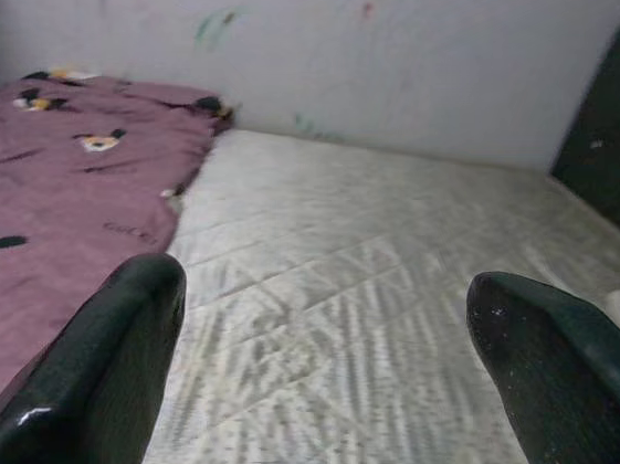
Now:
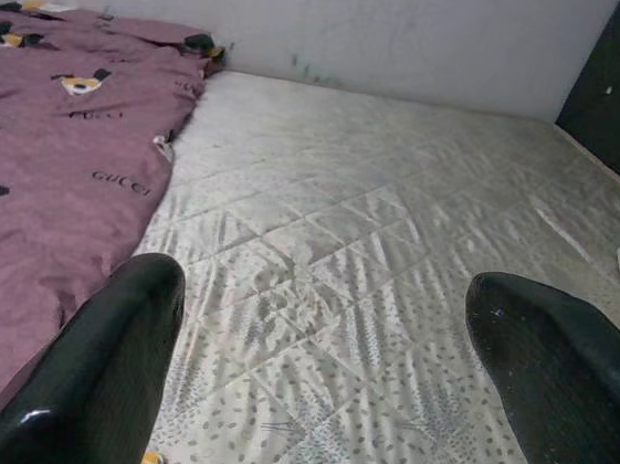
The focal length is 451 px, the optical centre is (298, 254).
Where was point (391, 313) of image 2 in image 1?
[382, 357]
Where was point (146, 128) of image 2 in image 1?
[156, 182]
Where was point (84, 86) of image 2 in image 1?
[102, 145]
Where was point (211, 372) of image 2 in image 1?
[206, 412]
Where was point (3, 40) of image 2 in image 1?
[32, 104]
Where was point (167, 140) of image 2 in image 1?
[175, 193]
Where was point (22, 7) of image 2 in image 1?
[49, 75]
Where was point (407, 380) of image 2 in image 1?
[395, 422]
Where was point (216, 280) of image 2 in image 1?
[214, 324]
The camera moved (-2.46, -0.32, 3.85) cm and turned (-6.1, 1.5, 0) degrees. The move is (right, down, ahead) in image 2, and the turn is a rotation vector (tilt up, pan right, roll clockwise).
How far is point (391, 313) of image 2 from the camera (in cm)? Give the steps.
Match in image 1: (382, 357)
Lens distortion: small
Without the rotation = (382, 357) rotated by (6.1, -1.5, 0) degrees = (368, 307)
Shift in x = 368 - 391 = -23 px
Pixels from centre = 368 - 298 = 70 px
Depth = (focal length * move right - pixels from centre * move ahead) / shift = (451 * (-2.46) - 70 * 3.85) / (-23) = (-1109.46 - 269.5) / (-23) = -1378.96 / (-23) = 60.0 cm
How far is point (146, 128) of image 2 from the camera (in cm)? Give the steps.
Match in image 1: (156, 182)
Lens distortion: small
Without the rotation = (156, 182) rotated by (6.1, -1.5, 0) degrees = (139, 131)
Shift in x = 139 - 146 = -7 px, too small to triangulate
Depth by eye ~ 85.3 cm
